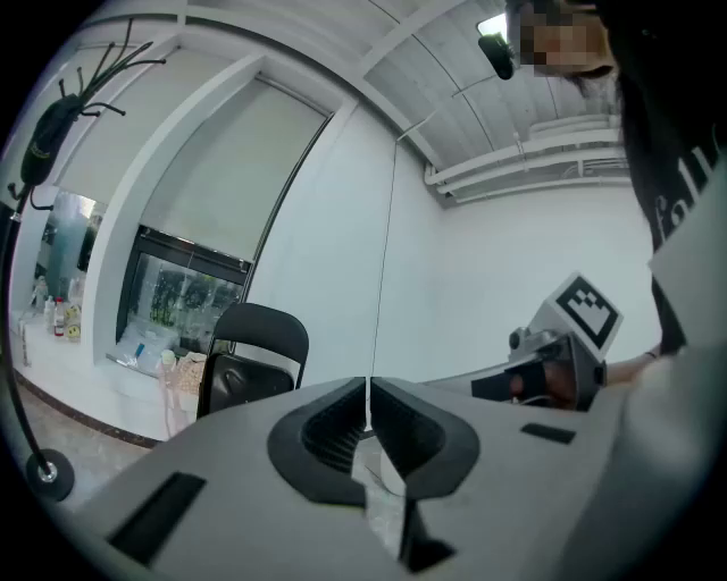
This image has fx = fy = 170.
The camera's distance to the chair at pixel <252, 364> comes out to sixty-four centimetres.
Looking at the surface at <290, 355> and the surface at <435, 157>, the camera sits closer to the surface at <290, 355>.
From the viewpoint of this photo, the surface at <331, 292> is one hundred one centimetres away.
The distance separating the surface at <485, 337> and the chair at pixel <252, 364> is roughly one hundred seventy-three centimetres.
